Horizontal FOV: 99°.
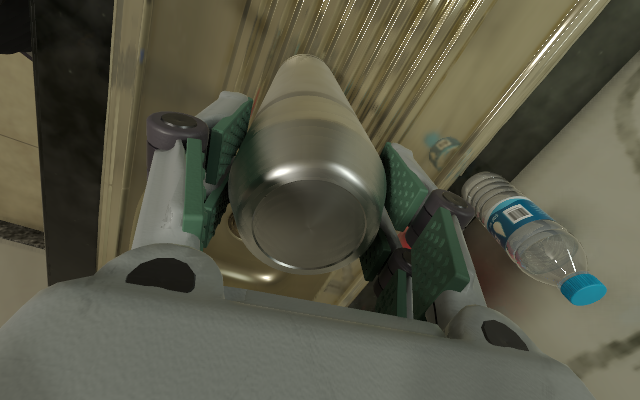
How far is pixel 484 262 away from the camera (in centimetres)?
40.9

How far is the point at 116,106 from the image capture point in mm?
340

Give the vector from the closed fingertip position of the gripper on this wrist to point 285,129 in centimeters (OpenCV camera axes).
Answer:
(-0.6, -1.6, -3.2)

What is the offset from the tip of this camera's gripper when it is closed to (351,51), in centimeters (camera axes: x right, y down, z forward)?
(4.2, -16.3, 19.1)

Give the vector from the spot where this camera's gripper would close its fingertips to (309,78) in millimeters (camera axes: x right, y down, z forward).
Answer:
(-1, -65, 38)

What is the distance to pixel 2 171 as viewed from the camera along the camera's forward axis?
51.34 inches

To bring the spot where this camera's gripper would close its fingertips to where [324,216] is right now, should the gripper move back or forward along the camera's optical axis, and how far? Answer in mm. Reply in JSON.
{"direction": "back", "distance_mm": 32}

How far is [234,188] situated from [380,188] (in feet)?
0.176

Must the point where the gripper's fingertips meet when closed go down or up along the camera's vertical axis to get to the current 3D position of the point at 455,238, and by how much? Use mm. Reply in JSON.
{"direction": "down", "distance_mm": 19}

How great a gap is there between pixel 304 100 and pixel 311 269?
7.2 centimetres

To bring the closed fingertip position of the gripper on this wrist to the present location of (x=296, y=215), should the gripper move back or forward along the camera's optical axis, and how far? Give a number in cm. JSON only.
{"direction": "back", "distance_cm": 3.3}

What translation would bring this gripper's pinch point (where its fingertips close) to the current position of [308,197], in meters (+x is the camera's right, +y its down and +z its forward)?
(0.002, 0.008, -0.037)

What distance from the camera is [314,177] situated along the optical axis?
0.286ft

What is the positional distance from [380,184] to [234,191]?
0.054 metres

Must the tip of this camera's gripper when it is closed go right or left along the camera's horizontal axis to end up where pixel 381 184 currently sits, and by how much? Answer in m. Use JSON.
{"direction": "right", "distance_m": 0.029}

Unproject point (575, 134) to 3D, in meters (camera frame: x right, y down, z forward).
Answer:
(0.329, -0.084, 0.355)

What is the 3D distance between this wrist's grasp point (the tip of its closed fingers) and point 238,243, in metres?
0.642

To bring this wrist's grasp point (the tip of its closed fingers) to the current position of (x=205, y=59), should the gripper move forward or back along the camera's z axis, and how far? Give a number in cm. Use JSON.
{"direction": "forward", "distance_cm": 19.1}

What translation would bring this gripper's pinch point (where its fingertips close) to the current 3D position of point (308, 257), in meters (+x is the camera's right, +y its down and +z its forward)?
(0.001, 0.031, -0.022)

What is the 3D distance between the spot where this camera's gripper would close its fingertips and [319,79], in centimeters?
7.8
